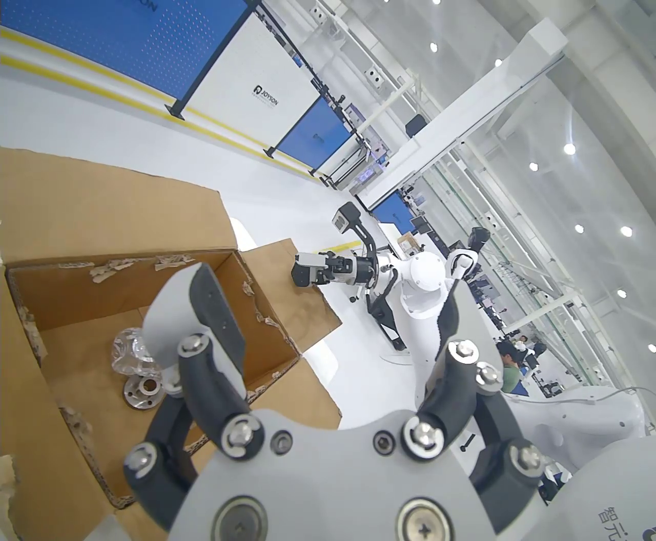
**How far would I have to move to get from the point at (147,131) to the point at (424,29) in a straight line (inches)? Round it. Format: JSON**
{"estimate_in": 271}

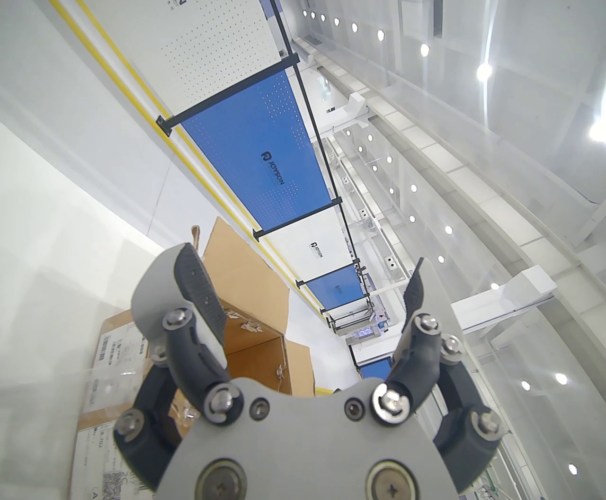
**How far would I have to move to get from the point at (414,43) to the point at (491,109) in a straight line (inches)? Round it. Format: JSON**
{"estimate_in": 134}

